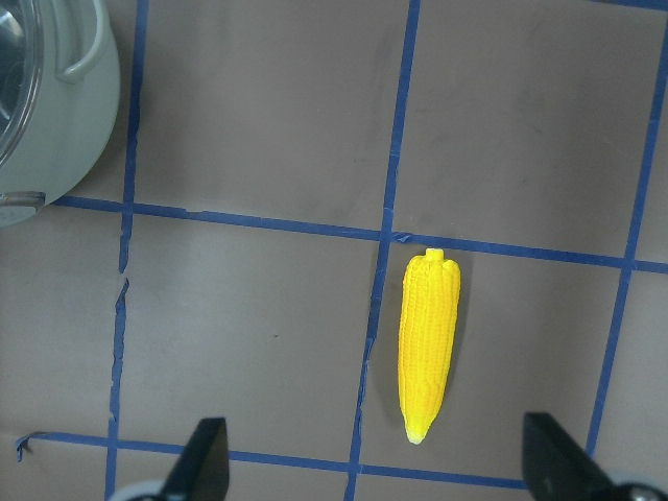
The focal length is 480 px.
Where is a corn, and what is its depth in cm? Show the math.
Pixel: (430, 300)
Edges: (418, 443), (434, 248)
Size in the image = sqrt((434 - 418)**2 + (443 - 248)**2) = 196 px
Real size ~ 18.5 cm
Distance from the camera = focal length * real size / size in the image = 480 * 18.5 / 196 = 45.3 cm
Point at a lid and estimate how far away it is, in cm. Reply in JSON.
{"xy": [17, 51], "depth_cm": 39.3}
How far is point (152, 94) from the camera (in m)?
0.44
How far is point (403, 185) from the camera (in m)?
0.45
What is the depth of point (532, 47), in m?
0.43
